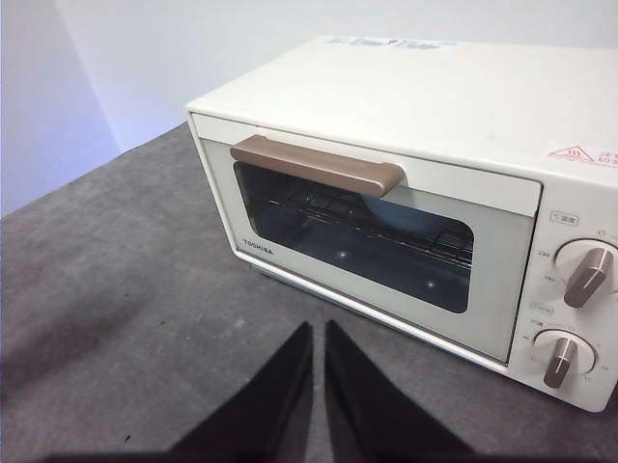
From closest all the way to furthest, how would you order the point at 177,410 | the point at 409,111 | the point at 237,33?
the point at 409,111, the point at 177,410, the point at 237,33

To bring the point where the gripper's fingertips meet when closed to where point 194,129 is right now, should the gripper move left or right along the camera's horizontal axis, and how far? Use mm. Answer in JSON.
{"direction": "left", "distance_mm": 108}

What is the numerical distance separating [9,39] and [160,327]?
0.80 m

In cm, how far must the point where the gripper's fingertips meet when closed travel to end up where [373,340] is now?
29.4

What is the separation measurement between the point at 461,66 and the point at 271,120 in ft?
0.54

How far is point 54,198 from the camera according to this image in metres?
0.71

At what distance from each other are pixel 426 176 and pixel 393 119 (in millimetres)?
53

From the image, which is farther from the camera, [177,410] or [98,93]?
[98,93]

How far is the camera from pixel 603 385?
279mm

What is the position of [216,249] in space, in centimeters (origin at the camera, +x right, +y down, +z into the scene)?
(-12.5, 2.4, 54.4)

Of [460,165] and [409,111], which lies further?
[409,111]

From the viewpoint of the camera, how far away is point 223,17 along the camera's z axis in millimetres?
771

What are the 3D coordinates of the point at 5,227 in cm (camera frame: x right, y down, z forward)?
(-47.2, -0.4, 66.2)

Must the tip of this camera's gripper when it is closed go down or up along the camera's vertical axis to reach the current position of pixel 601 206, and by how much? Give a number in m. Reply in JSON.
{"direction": "up", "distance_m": 0.041}

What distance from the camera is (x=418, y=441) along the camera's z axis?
2.68 inches

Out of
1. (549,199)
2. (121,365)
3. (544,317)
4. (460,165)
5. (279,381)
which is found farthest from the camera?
(121,365)

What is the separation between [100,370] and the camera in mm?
419

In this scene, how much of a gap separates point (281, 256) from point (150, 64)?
700 mm

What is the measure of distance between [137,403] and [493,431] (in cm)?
29.5

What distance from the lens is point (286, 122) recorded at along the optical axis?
0.32 metres

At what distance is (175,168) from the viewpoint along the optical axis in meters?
0.74

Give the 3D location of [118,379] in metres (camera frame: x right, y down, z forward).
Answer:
(-0.185, 0.140, 0.408)

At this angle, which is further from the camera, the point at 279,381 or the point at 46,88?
the point at 46,88

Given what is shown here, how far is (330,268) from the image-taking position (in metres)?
0.40

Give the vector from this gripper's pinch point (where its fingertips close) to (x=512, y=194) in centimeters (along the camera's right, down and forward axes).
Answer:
(10.7, -4.9, 11.8)

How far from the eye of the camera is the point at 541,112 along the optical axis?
0.28 metres

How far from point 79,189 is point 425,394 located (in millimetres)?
640
